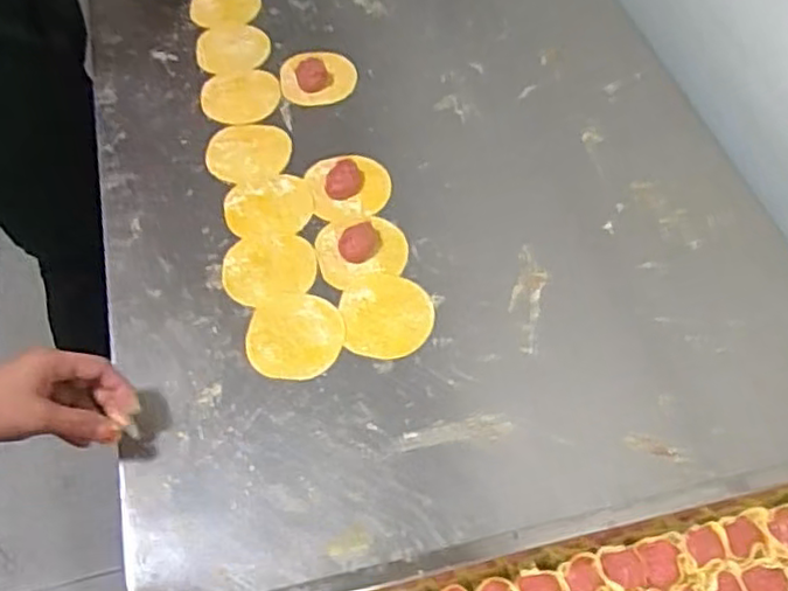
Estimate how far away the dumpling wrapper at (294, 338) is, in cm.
64.5
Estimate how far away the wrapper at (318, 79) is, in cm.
82.2
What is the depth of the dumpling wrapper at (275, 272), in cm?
68.5
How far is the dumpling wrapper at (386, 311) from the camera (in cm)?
65.5
